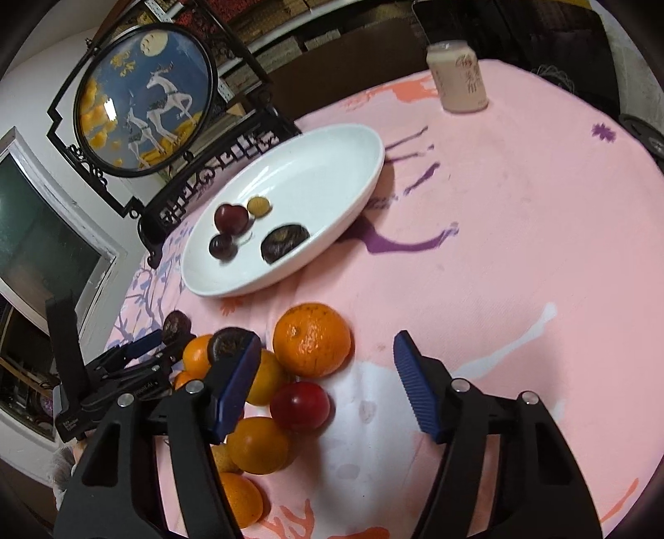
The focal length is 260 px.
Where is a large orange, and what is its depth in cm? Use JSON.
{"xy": [312, 336], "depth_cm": 13.1}
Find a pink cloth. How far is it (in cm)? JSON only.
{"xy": [508, 236], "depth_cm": 13.2}
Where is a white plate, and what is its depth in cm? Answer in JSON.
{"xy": [319, 178], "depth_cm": 27.6}
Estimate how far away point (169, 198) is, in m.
0.428
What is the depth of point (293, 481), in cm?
11.0
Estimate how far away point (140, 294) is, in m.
0.408
